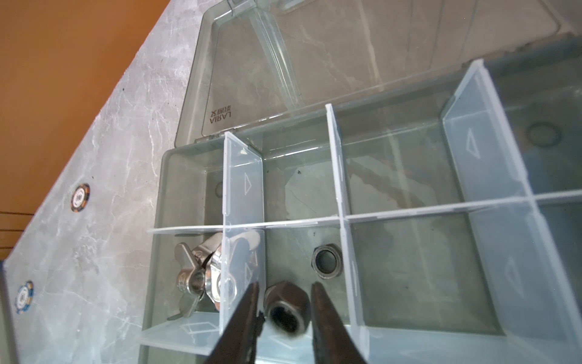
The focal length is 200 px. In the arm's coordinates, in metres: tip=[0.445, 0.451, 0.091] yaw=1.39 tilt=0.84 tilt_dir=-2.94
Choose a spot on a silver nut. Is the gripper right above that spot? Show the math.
Silver nut: at (326, 264)
Going straight down, the gripper lands at: (313, 275)
Error right in the image ≈ 0.009 m
Error up in the image ≈ 0.007 m
Image right, in the arm's axes = (cos(yaw), sin(yaw)) = (cos(1.39), sin(1.39)) = (0.180, 0.984)
Image up, in the arm's axes = (-sin(yaw), cos(yaw)) = (-0.984, 0.180)
Move = error right · image right + error up · image up = 0.009 · (0.180, 0.984) + 0.007 · (-0.984, 0.180) = (-0.005, 0.010) m
Goal = tip + move = (0.445, 0.451) + (-0.005, 0.010) = (0.440, 0.461) m
Distance to move = √((-0.005)² + 0.010²) = 0.011 m
Lined up (within 0.02 m)? 0.011 < 0.02, so yes
